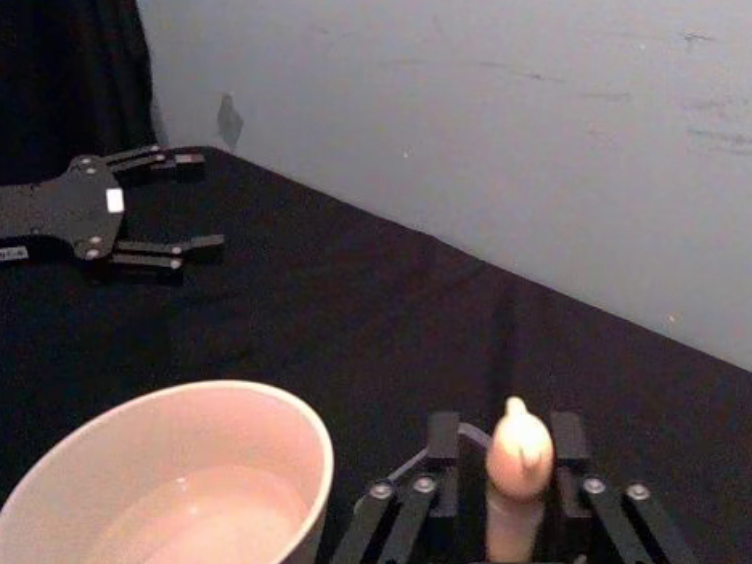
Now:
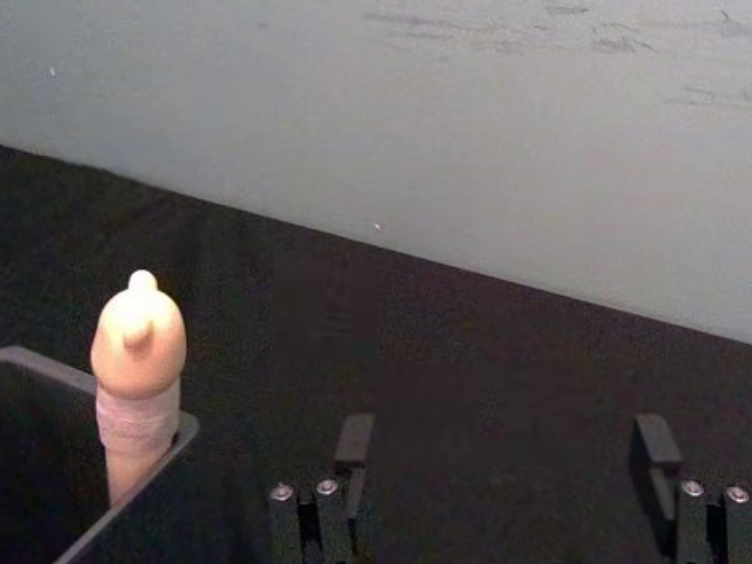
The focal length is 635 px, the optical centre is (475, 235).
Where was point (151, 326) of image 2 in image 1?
moved
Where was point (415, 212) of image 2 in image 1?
[713, 310]
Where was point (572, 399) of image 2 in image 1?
out of view
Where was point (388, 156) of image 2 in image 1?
[693, 256]
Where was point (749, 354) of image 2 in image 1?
out of view
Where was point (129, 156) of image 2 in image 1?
[454, 227]
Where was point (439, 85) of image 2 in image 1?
out of view
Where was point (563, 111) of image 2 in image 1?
out of view
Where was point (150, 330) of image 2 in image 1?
moved
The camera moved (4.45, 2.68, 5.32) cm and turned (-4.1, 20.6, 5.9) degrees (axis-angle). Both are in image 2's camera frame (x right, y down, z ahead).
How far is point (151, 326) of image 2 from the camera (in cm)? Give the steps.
Match in image 1: it moved, so can't triangulate
Estimated depth: about 12.3 cm
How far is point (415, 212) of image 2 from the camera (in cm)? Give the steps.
Match in image 1: (713, 310)
Lens distortion: small
Corrected for the turn = (713, 310) rotated by (4.1, -20.6, -5.9) degrees = (478, 249)
Disparity in x = 478 - 415 = 63 px
Pixels from centre = 478 - 475 = 3 px
Depth = (focal length * move right - pixels from centre * move ahead) / disparity = (635 * 4.45 - 3 * 5.32) / 63 = (2825.75 - 15.96) / 63 = 2809.79 / 63 = 44.6 cm
